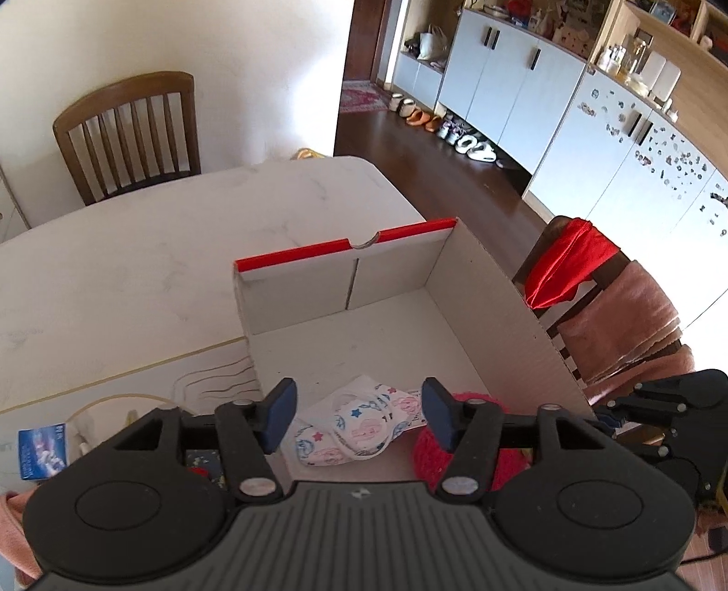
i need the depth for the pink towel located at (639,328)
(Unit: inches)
17.5 in
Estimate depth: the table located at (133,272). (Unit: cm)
34.6 cm
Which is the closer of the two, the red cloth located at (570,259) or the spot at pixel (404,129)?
the red cloth located at (570,259)
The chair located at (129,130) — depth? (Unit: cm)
79.0 cm
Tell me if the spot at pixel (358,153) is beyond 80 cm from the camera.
yes
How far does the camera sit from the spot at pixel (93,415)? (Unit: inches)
9.6 in
